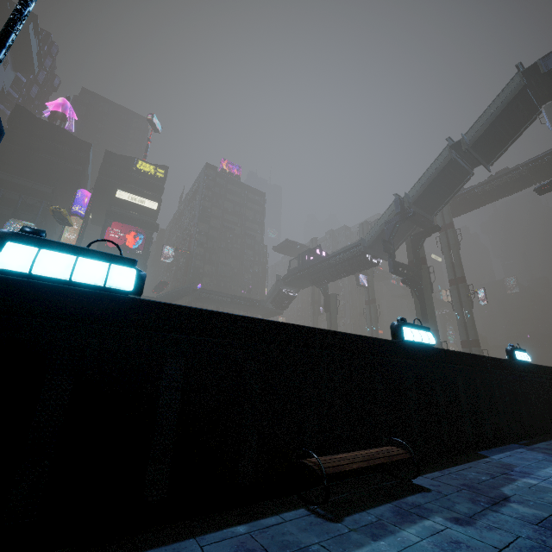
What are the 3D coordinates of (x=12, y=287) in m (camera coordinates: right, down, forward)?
(-2.28, 0.10, 2.39)

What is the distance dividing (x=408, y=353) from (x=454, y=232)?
45484mm

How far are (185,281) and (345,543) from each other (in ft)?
193

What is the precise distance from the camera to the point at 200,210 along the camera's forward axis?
61.8 m

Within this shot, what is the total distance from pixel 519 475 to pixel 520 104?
113 feet

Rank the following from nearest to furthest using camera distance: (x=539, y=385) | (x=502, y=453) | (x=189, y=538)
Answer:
(x=189, y=538), (x=502, y=453), (x=539, y=385)

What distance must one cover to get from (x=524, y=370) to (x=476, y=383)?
3.95m

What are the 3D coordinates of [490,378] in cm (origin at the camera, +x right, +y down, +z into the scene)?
(524, 250, 675)

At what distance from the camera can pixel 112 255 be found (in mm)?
2908

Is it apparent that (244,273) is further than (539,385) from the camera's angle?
Yes

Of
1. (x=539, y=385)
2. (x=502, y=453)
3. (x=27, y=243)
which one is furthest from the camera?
(x=539, y=385)

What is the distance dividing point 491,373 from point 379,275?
73.7 m

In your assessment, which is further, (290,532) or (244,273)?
(244,273)

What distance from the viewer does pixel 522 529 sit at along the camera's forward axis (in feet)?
8.50

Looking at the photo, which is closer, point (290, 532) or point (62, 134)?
point (290, 532)

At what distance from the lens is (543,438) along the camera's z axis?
7301mm

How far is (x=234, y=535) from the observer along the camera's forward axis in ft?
7.63

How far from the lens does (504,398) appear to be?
22.6ft

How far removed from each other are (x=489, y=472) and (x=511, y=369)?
519 cm

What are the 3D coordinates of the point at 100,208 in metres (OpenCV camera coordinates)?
(-37.44, -14.44, 58.88)

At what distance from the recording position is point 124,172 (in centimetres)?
5597

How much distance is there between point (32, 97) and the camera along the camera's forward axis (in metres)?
77.1

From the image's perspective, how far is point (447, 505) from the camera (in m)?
3.03
